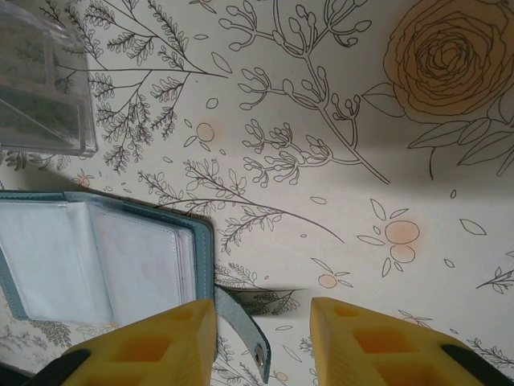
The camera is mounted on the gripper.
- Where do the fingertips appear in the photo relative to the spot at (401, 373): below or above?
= above
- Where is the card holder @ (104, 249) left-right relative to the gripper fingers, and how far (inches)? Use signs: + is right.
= -3.7
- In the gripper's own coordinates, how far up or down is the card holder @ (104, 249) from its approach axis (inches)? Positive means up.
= -1.6
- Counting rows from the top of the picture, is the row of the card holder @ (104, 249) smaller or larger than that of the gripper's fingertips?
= smaller
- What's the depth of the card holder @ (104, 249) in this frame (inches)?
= 7.5
